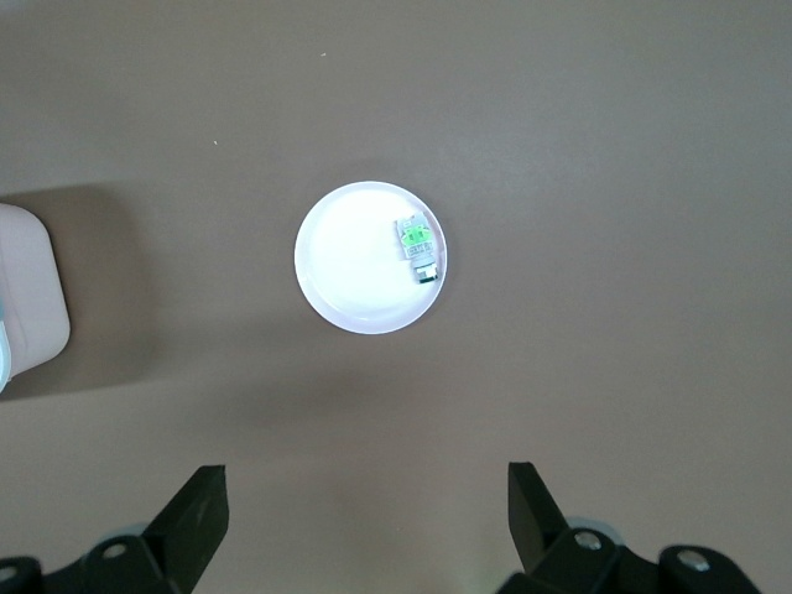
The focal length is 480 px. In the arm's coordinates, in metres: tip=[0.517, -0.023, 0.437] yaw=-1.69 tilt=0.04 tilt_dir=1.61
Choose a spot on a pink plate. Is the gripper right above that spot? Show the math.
Pink plate: pixel (348, 265)
Where the gripper would land: (400, 303)
Gap right in the image ≈ -0.063 m
Gap up in the image ≈ 0.048 m
Image right, in the arm's axes = (cos(yaw), sin(yaw)) = (cos(-1.69), sin(-1.69)) = (-0.119, -0.993)
Image up, in the arm's axes = (-sin(yaw), cos(yaw)) = (0.993, -0.119)
Move = gap right * image right + gap up * image up = -0.063 * (-0.119, -0.993) + 0.048 * (0.993, -0.119) = (0.055, 0.057) m
Target = tip + move = (0.517, -0.023) + (0.055, 0.057) = (0.572, 0.034) m
Length of the move = sqrt(0.055^2 + 0.057^2) = 0.079 m
Lined up (within 0.02 m)? 0.079 >= 0.02, so no
